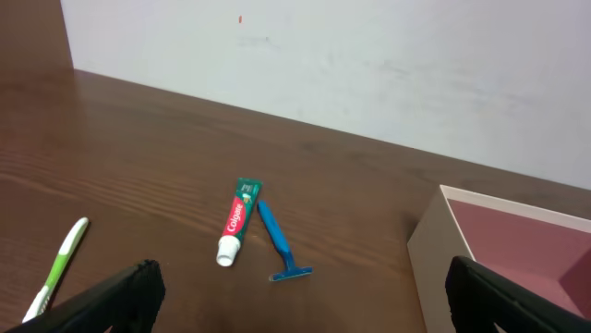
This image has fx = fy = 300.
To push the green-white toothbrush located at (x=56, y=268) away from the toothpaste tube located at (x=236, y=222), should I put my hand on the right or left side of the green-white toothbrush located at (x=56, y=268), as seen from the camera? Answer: right
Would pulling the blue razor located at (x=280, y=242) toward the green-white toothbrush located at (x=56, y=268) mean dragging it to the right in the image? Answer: no
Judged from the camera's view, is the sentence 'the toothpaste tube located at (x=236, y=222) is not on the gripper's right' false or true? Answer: true
